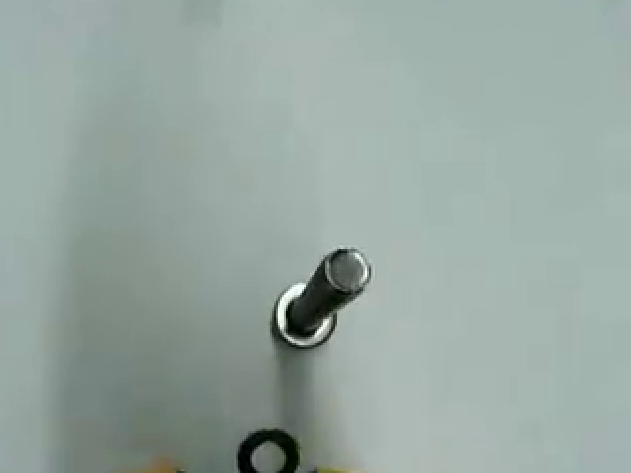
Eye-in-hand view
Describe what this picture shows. A metal bolt stands upright on its head on a plain pale surface, with a black ring near the bottom edge and bits of orange and yellow just in view.
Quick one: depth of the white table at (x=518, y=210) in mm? 176 millimetres
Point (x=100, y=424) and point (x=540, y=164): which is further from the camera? Point (x=540, y=164)
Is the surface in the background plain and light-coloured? Yes, the background surface is plain and light-coloured.
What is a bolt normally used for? A bolt is normally used to fasten parts together.
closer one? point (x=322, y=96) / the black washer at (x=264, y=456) The black washer at (x=264, y=456)
